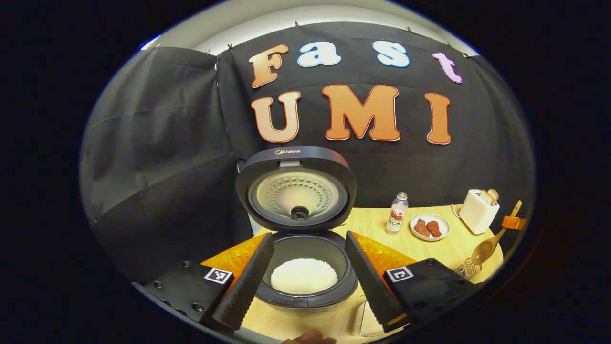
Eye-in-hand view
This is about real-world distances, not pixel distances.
Straight-line distance, point 192,131 to point 226,221: 0.71 metres.
Straight-line distance, point 221,115 to point 328,137: 0.74 metres.
Straight-line distance, point 323,162 to point 260,162: 0.09 metres.
Relative to the camera, point 328,137 sits at a depth of 0.71 metres.
In terms of distance to the camera, between point 226,221 and point 260,162 the larger belongs to point 226,221.
Depth comparison of point 355,258 and point 192,131: the farther is point 192,131.
